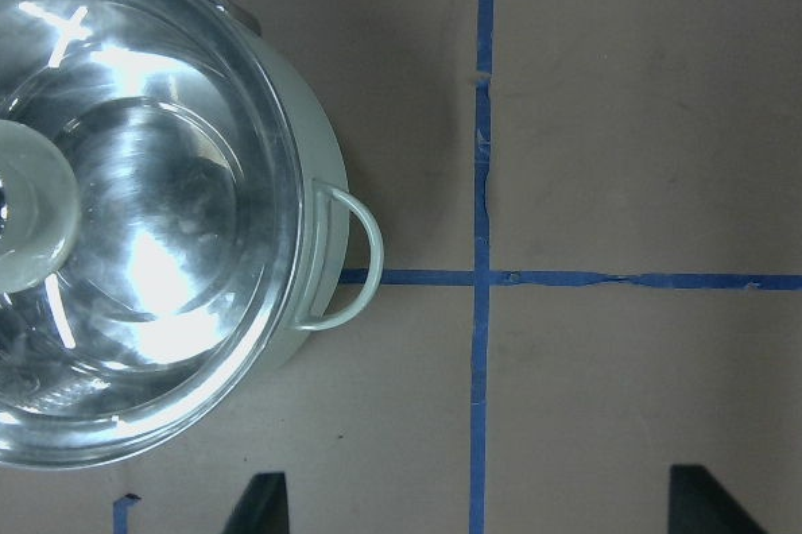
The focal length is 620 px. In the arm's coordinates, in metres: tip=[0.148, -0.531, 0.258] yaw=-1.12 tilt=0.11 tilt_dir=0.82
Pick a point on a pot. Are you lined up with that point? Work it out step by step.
Pot: pixel (174, 205)
Going straight down, the gripper lands at: (463, 348)
Gap right in the image ≈ -0.165 m
Gap up in the image ≈ 0.093 m
Image right, in the arm's axes = (cos(yaw), sin(yaw)) = (cos(-1.12), sin(-1.12)) = (0.436, -0.900)
Image up, in the arm's axes = (-sin(yaw), cos(yaw)) = (0.900, 0.436)
Move = gap right · image right + gap up · image up = -0.165 · (0.436, -0.900) + 0.093 · (0.900, 0.436) = (0.012, 0.189) m
Goal = tip + move = (0.148, -0.531) + (0.012, 0.189) = (0.160, -0.342) m
Length of the move = √(0.012² + 0.189²) = 0.189 m
Lined up (within 0.02 m)? 0.189 ≥ 0.02, so no
